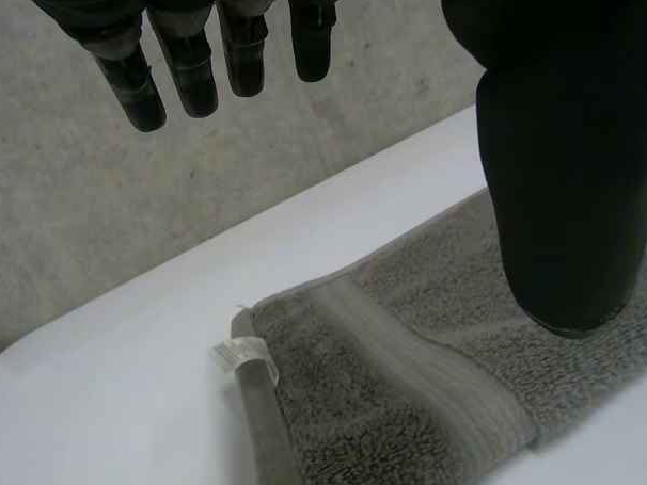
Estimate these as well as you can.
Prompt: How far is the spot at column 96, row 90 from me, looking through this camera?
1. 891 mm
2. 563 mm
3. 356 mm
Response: 2

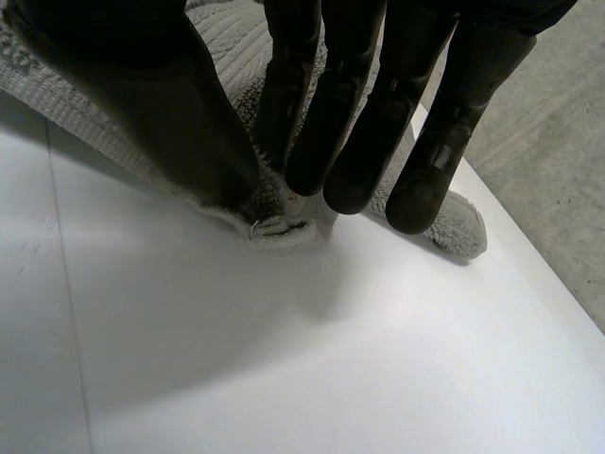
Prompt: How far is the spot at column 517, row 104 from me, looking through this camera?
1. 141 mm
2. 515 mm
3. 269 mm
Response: 2

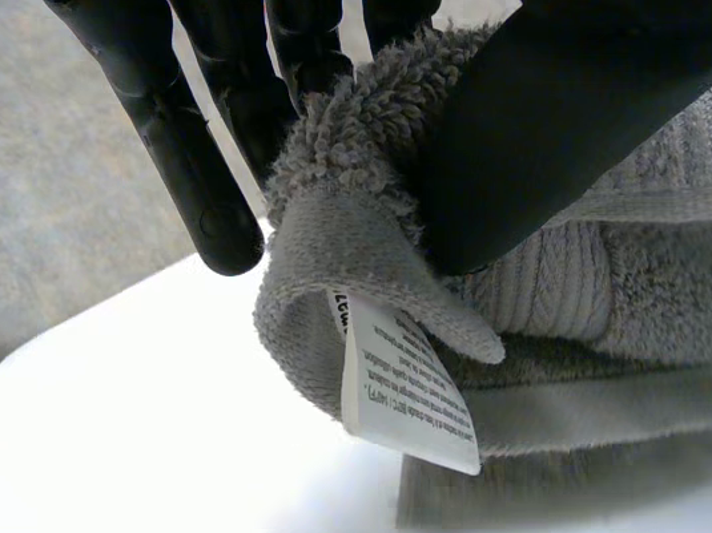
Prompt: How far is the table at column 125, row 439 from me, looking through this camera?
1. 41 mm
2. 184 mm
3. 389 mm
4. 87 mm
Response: 3

